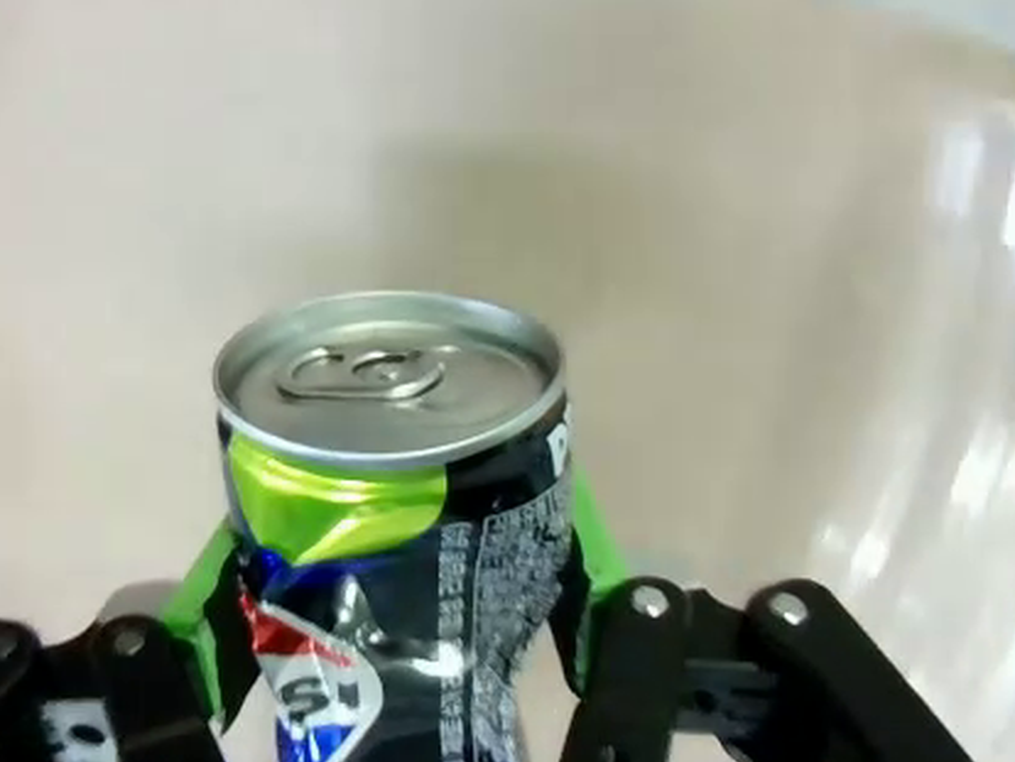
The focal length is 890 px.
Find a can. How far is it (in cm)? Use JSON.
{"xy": [393, 425], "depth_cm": 10.6}
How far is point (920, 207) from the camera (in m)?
0.16
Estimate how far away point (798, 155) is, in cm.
16.4
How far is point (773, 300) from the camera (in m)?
0.17
